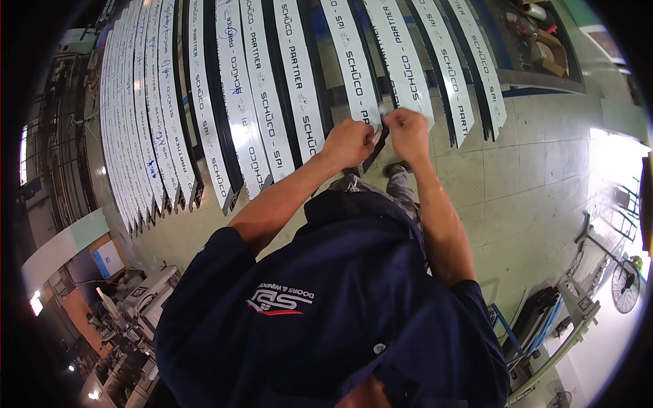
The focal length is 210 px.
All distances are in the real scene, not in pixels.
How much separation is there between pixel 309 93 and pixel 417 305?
0.46 meters

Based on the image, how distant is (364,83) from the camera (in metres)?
0.41

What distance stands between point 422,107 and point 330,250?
37.4cm

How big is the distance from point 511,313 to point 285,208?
127.17 inches

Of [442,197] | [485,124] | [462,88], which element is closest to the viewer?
[442,197]

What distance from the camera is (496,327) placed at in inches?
62.35

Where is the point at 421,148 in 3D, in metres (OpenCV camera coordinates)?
(0.154, -0.101, 0.352)

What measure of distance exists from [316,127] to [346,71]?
0.488 feet

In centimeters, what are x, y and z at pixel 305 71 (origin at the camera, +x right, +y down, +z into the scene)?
(-7.1, -30.6, 40.8)

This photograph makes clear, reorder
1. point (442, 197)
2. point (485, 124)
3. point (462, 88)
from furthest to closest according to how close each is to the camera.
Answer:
point (485, 124) > point (462, 88) > point (442, 197)

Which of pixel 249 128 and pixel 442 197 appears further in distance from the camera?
pixel 249 128

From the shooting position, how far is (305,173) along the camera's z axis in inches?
14.50

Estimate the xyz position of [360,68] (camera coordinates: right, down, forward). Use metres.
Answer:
(0.053, -0.306, 0.398)

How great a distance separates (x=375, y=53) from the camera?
42.3 centimetres

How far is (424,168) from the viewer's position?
1.158 feet

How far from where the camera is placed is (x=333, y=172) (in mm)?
371

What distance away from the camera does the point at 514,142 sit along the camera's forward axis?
111.7 centimetres

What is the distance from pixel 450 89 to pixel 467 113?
0.07 meters

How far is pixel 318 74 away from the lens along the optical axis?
0.45 m

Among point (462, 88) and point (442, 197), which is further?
point (462, 88)

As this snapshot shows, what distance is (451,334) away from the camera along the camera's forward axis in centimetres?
17.8

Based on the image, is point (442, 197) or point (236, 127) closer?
point (442, 197)

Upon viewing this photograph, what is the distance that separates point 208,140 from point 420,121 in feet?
1.72
